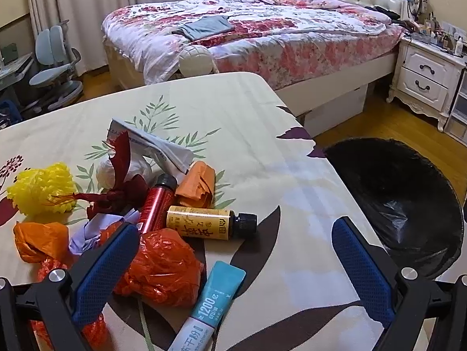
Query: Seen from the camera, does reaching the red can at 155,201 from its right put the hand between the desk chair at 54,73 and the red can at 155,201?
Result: No.
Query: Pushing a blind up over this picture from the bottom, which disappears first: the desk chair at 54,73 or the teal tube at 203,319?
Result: The teal tube.
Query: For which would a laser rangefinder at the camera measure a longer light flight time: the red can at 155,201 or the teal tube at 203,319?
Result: The red can.
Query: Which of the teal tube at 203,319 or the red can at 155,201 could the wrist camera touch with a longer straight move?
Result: The red can.
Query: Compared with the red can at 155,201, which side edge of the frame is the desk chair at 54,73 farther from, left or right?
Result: Right.
